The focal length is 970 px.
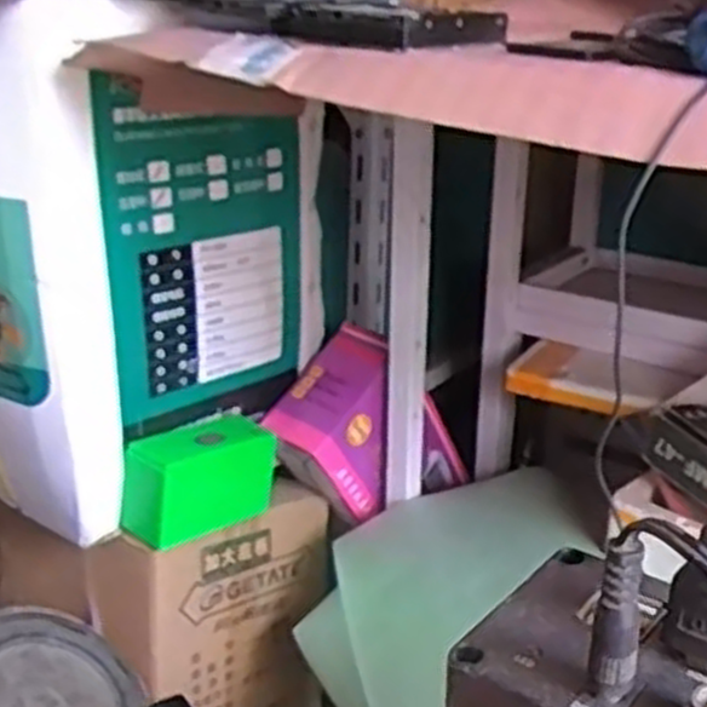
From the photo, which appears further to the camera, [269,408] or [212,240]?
[269,408]

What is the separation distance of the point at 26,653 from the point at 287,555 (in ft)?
0.96

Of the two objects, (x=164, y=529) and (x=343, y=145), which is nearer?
(x=164, y=529)

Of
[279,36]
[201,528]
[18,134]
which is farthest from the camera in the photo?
[201,528]

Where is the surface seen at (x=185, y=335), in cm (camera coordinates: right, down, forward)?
(-16.3, -1.2, 98.8)

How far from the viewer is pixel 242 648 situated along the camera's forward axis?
1.07 metres

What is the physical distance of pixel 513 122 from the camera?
2.025 feet

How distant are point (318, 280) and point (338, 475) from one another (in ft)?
0.71

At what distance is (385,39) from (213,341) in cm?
41.5

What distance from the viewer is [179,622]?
3.307 ft

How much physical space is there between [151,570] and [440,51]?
1.923ft

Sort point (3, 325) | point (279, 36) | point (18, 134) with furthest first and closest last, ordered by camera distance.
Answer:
point (3, 325) → point (18, 134) → point (279, 36)

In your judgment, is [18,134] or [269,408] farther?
[269,408]

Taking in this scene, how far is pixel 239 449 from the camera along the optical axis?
40.19 inches

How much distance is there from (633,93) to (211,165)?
467 millimetres

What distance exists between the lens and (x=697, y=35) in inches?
23.34

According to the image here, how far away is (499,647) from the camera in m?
0.18

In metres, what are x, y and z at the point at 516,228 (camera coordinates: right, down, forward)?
(0.197, -0.145, 1.169)

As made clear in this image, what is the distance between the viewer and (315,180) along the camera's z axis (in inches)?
41.71

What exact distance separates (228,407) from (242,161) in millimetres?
257

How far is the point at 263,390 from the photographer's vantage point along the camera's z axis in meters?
1.09

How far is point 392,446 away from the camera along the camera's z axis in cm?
107.6

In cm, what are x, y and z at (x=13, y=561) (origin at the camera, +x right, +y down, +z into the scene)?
(-39.2, 24.6, 114.5)
